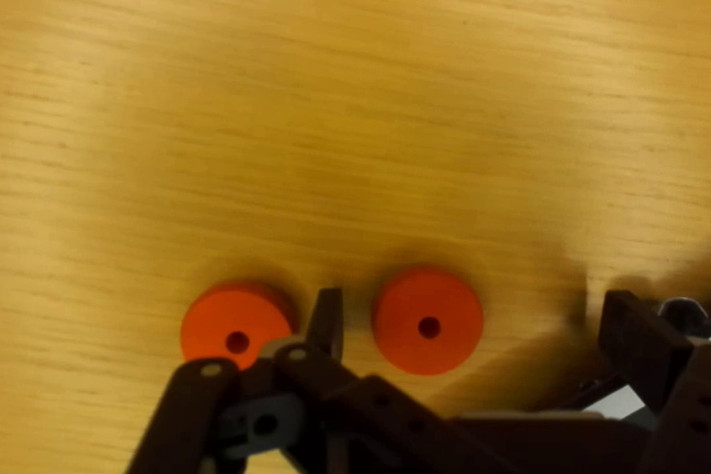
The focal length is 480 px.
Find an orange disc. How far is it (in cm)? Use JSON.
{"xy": [428, 310], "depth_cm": 15.3}
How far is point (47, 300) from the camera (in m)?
0.156
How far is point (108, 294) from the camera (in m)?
0.157
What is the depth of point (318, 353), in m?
0.115
